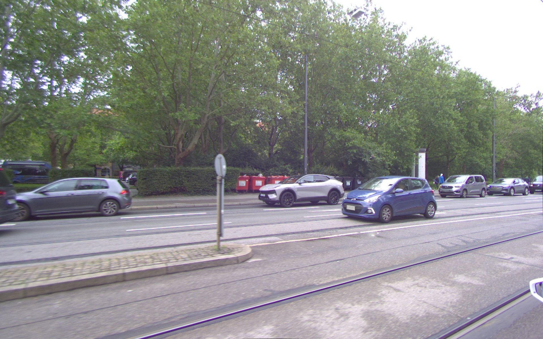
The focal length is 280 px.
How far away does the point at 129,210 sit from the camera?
11.6 meters

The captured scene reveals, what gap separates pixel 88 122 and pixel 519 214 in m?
19.5

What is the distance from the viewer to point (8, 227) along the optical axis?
7.52m

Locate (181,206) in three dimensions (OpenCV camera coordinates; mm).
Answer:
(-4421, 1608, 13353)

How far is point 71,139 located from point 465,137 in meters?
51.0

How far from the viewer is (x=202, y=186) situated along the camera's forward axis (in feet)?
63.1

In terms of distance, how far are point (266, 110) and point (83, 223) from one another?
12.6m

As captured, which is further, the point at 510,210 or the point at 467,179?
the point at 467,179

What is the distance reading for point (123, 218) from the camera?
368 inches

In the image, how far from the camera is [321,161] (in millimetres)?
32388

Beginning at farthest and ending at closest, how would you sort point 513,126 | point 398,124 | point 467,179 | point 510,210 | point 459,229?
point 513,126, point 398,124, point 467,179, point 510,210, point 459,229

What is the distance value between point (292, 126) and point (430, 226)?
61.6 ft

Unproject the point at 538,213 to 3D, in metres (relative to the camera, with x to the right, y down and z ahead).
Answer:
(10.57, 1.60, 11.09)

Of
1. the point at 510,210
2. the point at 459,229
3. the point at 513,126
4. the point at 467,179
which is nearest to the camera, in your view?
the point at 459,229

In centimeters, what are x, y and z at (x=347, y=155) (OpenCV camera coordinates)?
(703, -151, 2654)

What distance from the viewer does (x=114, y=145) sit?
48.2m

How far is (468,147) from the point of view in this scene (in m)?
41.2

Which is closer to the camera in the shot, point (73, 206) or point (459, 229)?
point (459, 229)

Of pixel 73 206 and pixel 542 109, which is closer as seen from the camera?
pixel 73 206

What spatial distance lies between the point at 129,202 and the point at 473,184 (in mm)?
24769

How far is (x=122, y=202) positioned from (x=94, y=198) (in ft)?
3.08

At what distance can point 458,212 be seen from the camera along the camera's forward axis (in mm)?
11360

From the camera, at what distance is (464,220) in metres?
8.76
